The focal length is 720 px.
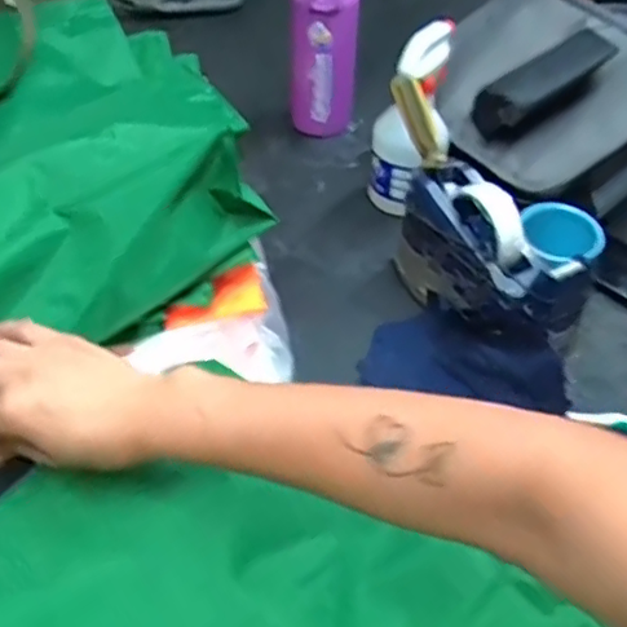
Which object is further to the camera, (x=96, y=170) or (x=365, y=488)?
(x=96, y=170)

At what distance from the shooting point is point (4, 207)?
55.0 centimetres

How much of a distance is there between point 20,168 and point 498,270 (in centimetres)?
39.1

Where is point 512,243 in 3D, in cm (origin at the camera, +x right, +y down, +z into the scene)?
(16.7, -5.9, 60.3)

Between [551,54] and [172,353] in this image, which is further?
[551,54]

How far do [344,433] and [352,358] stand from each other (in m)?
0.284

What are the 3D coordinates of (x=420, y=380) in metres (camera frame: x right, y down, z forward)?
(0.094, 0.059, 0.631)

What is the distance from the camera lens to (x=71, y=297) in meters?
0.540

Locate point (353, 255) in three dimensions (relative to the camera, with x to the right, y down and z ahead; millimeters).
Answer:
(41, -60, 740)

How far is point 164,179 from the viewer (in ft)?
1.801

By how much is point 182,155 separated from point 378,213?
28.8 centimetres

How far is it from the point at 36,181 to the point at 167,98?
13.5cm

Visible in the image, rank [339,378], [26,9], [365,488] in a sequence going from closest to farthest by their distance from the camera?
[365,488]
[339,378]
[26,9]

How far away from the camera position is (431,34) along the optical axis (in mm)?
703

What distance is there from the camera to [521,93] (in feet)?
2.335

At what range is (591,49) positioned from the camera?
0.728 metres

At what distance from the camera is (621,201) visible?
82.2 centimetres

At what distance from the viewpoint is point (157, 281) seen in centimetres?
56.7

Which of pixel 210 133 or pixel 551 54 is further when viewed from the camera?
pixel 551 54

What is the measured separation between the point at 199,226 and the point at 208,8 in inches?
28.08

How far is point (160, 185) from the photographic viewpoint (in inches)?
21.56

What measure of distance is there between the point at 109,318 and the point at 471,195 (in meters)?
0.318

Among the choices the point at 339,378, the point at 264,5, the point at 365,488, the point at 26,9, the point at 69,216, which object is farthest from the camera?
the point at 264,5
